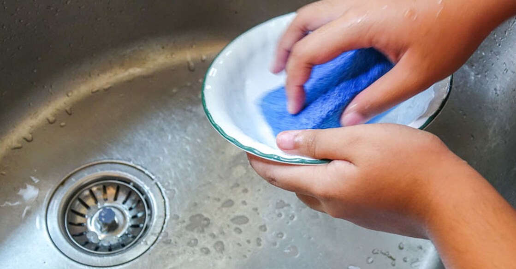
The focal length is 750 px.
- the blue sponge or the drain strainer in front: the blue sponge
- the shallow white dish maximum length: 188 millimetres
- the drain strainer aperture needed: 112 millimetres
